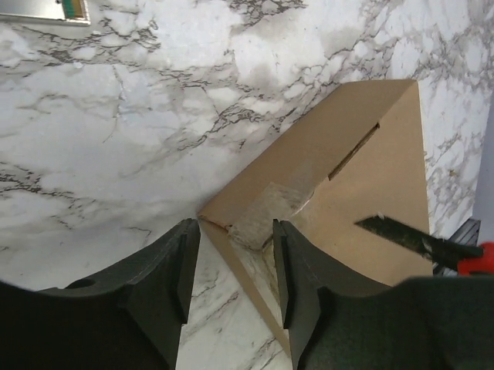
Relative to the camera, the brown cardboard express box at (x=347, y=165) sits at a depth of 18 centimetres.
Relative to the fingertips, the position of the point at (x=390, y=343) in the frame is lower.
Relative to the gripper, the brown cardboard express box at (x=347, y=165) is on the right.
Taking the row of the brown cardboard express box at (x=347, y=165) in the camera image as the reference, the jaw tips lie below it.
